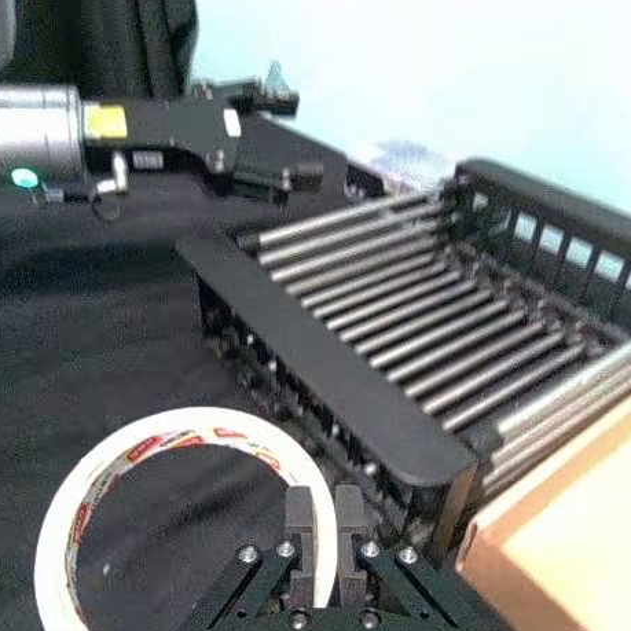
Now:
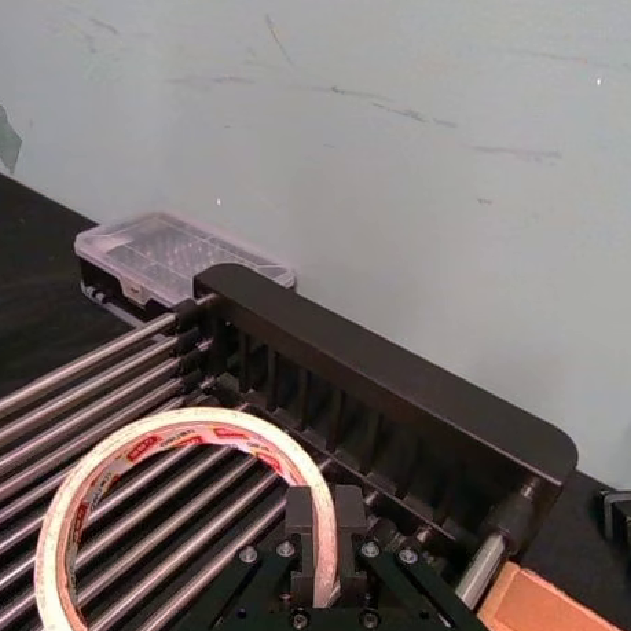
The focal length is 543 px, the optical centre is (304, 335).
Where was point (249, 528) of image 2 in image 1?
[486, 327]
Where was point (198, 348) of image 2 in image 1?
[450, 218]
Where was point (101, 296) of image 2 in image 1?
[362, 194]
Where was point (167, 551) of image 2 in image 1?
[427, 334]
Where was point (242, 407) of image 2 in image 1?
[476, 265]
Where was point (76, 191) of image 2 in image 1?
[328, 128]
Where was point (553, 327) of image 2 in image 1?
out of view
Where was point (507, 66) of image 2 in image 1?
out of view
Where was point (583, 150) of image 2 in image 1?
out of view
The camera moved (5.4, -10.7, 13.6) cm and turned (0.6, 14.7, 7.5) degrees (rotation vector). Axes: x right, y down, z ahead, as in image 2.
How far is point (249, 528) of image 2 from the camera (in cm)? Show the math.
Same point in image 1: (486, 327)
Lens distortion: small
With the camera's turn undone = (486, 327) rotated by (-0.6, -14.7, -7.5) degrees = (339, 319)
Disparity in y = 319 - 528 = -209 px
Pixels from centre = 319 - 335 = -16 px
Depth = (focal length * move down - pixels from centre * move ahead) / disparity = (543 * (-10.7) - (-16) * 13.6) / (-209) = (-5810.1 - (-217.6)) / (-209) = -5592.5 / (-209) = 26.8 cm
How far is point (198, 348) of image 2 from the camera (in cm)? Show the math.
Same point in image 1: (450, 218)
Lens distortion: small
With the camera's turn undone = (450, 218) rotated by (-0.6, -14.7, -7.5) degrees = (292, 219)
Disparity in y = 219 - 348 = -129 px
Pixels from centre = 219 - 335 = -116 px
Depth = (focal length * move down - pixels from centre * move ahead) / disparity = (543 * (-10.7) - (-116) * 13.6) / (-129) = (-5810.1 - (-1577.6)) / (-129) = -4232.5 / (-129) = 32.8 cm
